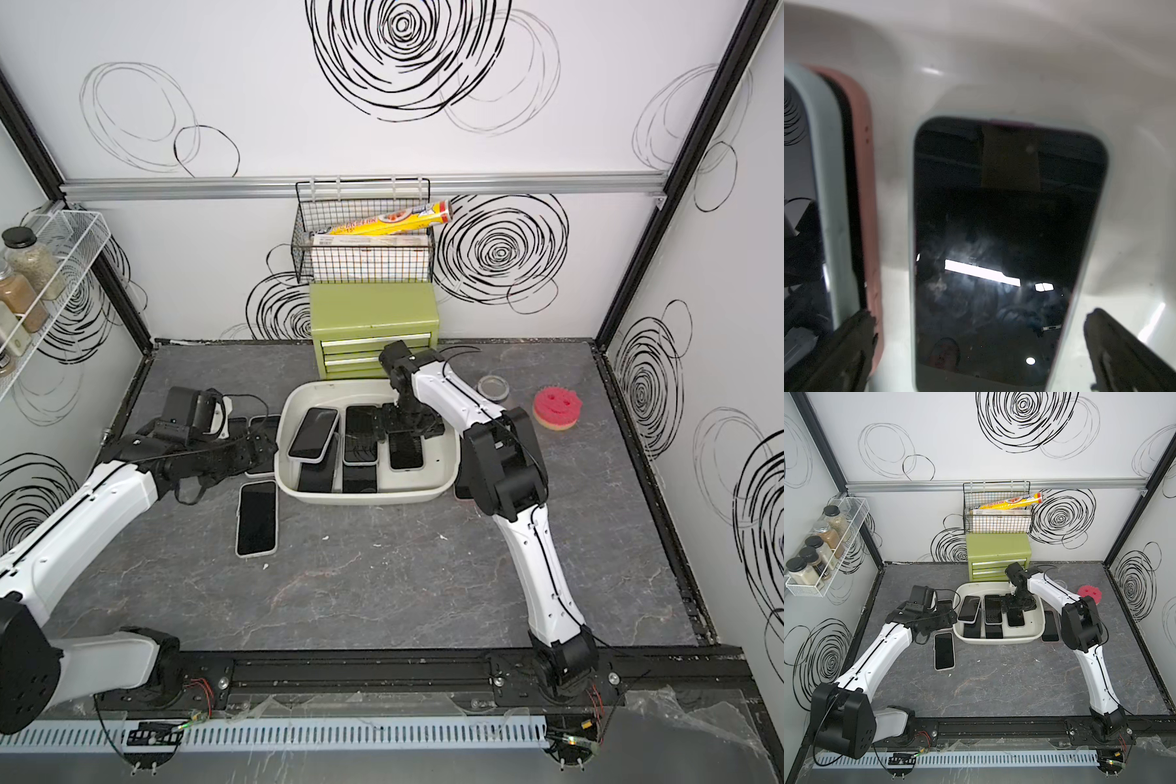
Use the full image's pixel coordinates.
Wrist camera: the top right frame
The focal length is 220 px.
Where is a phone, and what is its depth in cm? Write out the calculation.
Location: (1006, 238)
Opposite edges: (914, 254), (1084, 254)
Size in pixels = 1084 - 914 = 170 px
Real size ≈ 7.7 cm
Depth = focal length × real size / size in pixels = 220 × 7.7 / 170 = 10.0 cm
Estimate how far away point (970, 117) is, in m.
0.08
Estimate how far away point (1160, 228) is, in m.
0.09
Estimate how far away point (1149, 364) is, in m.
0.07
